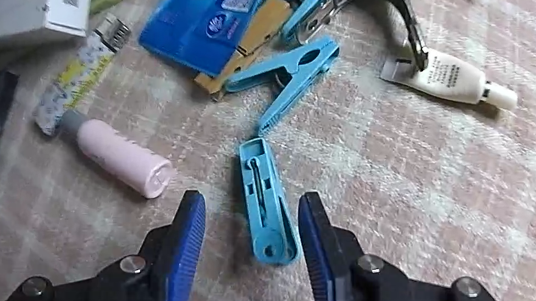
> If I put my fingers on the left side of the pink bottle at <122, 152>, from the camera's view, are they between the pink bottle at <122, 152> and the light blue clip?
No.
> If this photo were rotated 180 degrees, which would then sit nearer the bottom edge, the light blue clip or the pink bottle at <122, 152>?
The pink bottle.
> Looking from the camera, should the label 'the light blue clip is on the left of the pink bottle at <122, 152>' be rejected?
Yes.
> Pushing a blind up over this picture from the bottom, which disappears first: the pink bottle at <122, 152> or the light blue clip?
The light blue clip.
